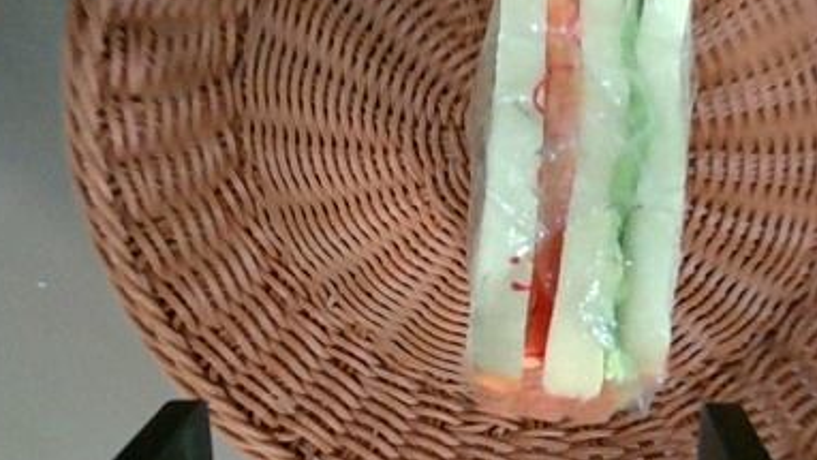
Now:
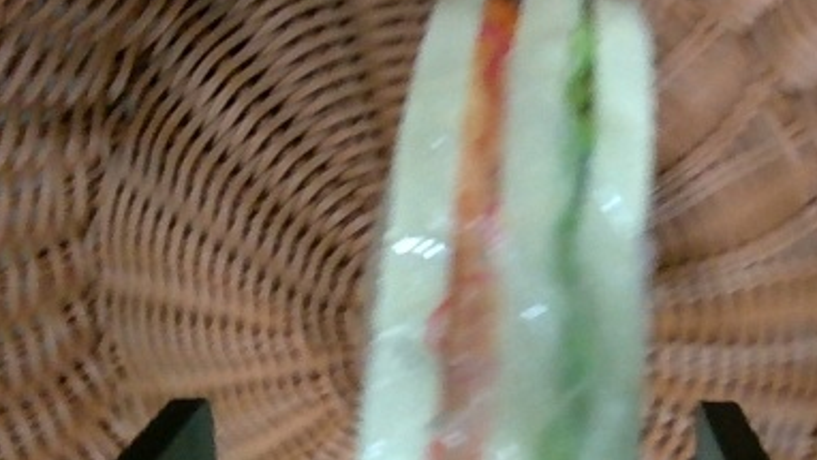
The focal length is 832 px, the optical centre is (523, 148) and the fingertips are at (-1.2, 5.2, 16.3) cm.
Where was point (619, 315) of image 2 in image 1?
[669, 92]
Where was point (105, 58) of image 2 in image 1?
out of view
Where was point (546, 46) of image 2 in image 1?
out of view
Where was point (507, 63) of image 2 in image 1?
out of view
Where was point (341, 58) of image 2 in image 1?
out of view
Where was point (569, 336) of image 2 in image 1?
[634, 103]
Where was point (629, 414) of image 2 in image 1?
[678, 160]
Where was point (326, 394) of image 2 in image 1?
[429, 201]
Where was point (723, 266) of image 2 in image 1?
[750, 88]
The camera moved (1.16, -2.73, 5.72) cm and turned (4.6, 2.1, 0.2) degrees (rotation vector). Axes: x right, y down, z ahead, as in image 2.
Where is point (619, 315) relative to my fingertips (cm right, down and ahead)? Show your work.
In image 1: (669, 92)
Lens distortion: small
Corrected for the turn = (669, 92) rotated by (-4.6, -2.1, -0.2) degrees = (637, 159)
Parallax in y = 159 − 315 = -156 px
Pixels from centre = 159 − 148 = 11 px
Depth = (focal length × move down − pixels from centre × move ahead) ÷ parallax = (832 × (-2.73) − 11 × 5.72) ÷ (-156) = (-2271.36 − 62.92) ÷ (-156) = -2334.28 ÷ (-156) = 15.0 cm
Right of the camera = (x − centre x) × depth ÷ focal length = (619 − 523) × 15.0 ÷ 832 = 1.7 cm
Down from the camera = (y − centre y) × depth ÷ focal length = (315 − 148) × 15.0 ÷ 832 = 3.0 cm
Offset = (right, down, depth) − fingertips = (1.7, 3.0, 15.0) − (-1.2, 5.2, 16.3) = (2.9, -2.2, -1.3) cm
Between the fingers? no
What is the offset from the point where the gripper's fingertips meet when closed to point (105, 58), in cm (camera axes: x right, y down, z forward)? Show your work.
In image 1: out of view, so can't triangulate
Depth by eye ≈ 21.9 cm
Right of the camera = (x − centre x) × depth ÷ focal length = (105 − 523) × 21.9 ÷ 832 = -11.0 cm
Down from the camera = (y − centre y) × depth ÷ focal length = (58 − 148) × 21.9 ÷ 832 = -2.4 cm
Offset = (right, down, depth) − fingertips = (-11.0, -2.4, 21.9) − (-1.2, 5.2, 16.3) = (-9.8, -7.6, 5.6) cm
Between the fingers? no
